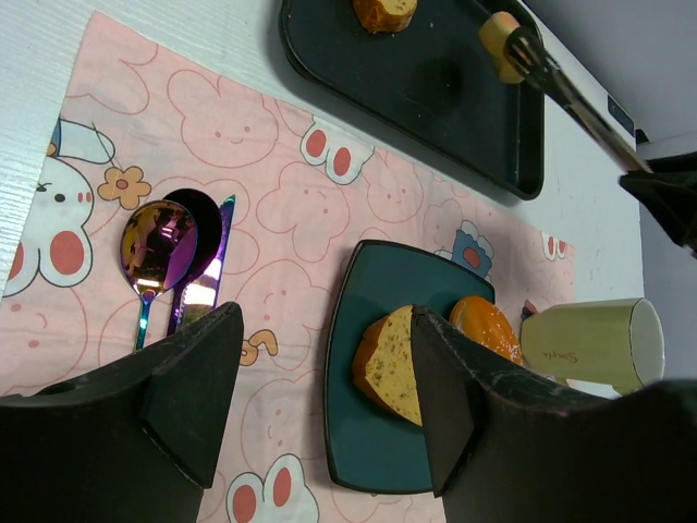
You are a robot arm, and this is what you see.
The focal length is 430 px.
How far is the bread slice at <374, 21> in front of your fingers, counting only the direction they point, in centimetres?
Close to 31 centimetres.
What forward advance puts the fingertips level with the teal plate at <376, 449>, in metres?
0.01 metres.
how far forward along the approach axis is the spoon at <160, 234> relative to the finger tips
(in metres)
Around 0.07 metres to go.
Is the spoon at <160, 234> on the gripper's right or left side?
Left for the spoon at <160, 234>.
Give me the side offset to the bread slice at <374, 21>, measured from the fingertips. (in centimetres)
It's 3 centimetres right.
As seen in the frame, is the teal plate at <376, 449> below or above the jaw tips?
The teal plate at <376, 449> appears below the jaw tips in the frame.
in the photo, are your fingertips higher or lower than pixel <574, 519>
In the photo, the fingertips appear higher than pixel <574, 519>.
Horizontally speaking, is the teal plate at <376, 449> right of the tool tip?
yes
